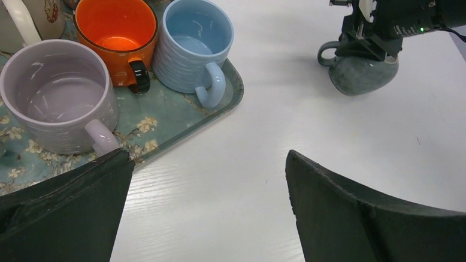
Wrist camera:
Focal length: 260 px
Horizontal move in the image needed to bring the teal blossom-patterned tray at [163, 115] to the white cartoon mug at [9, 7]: left.
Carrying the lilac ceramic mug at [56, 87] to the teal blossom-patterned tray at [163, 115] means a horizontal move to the right in the frame.
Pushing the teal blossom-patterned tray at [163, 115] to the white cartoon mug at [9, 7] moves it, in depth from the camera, closer
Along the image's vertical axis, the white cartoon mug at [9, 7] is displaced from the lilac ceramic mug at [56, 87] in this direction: up.
